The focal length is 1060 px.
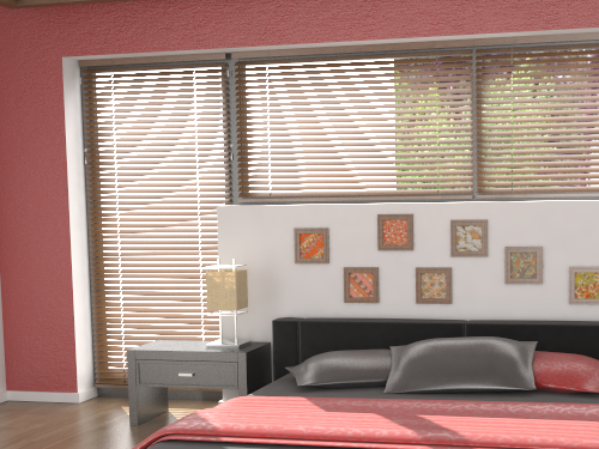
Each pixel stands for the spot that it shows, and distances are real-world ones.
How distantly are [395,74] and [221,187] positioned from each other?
4.11 ft

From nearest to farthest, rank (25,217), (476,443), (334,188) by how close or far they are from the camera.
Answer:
(476,443), (334,188), (25,217)

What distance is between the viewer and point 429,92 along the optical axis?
6039 mm

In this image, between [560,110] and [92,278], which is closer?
[560,110]

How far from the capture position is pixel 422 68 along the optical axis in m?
6.04

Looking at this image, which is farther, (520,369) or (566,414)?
(520,369)

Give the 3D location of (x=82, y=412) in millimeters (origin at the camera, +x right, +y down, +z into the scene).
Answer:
(-1283, 1113, 6291)

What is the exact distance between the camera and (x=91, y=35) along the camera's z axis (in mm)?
6480

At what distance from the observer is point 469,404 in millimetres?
4482

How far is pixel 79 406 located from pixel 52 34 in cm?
224

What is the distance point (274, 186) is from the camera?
6.41 metres

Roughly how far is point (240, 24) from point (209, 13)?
0.66ft

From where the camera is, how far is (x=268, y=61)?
20.8 ft

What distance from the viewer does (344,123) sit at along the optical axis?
20.6 ft

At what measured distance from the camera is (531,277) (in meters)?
5.62

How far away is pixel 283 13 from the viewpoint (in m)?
6.11

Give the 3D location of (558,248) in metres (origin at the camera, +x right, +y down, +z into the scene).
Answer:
(1.38, 0.13, 5.58)

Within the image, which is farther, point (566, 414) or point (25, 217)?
point (25, 217)

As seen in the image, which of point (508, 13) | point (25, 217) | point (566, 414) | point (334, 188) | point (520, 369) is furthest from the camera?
point (25, 217)

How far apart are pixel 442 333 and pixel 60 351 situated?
2472 mm

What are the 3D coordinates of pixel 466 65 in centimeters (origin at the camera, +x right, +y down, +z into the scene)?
(94, -89, 598)

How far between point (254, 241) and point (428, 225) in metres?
1.01

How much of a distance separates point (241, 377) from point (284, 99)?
1.68 m
